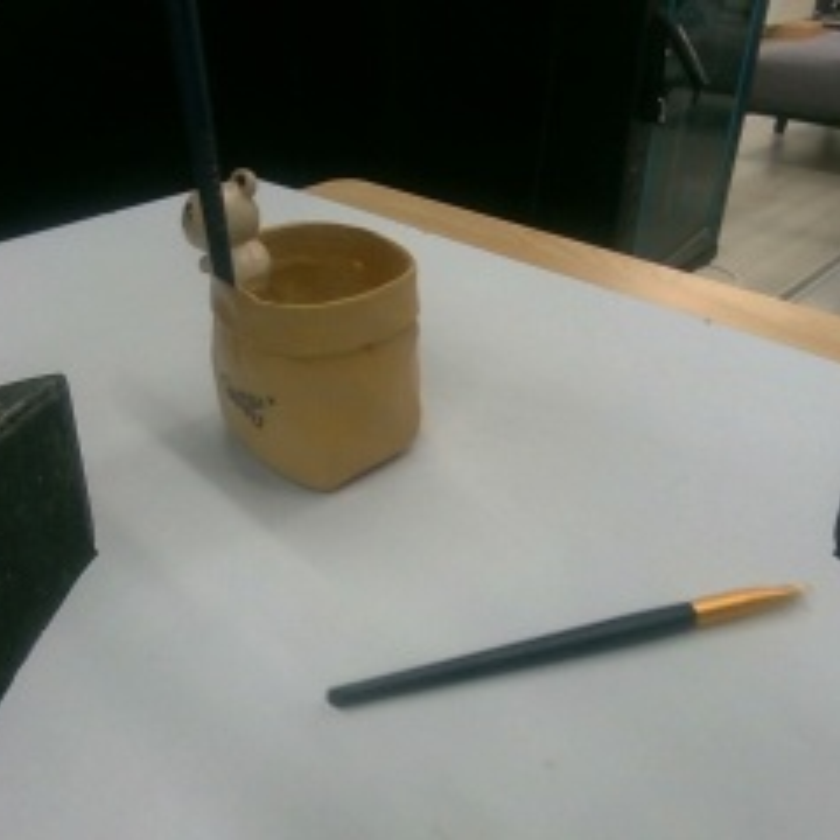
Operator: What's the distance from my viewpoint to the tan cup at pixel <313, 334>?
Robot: 24.6 centimetres
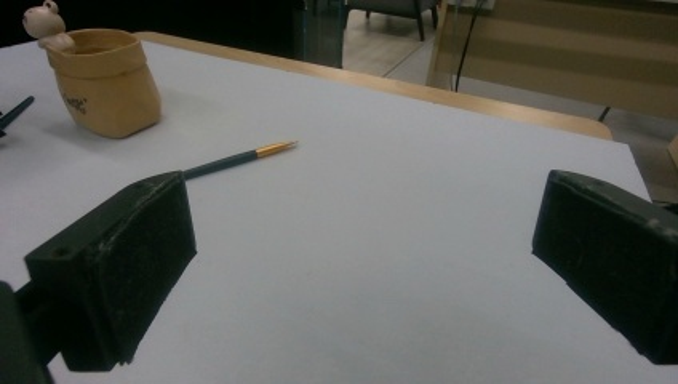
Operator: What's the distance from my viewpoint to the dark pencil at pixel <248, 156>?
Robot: 29.7 centimetres
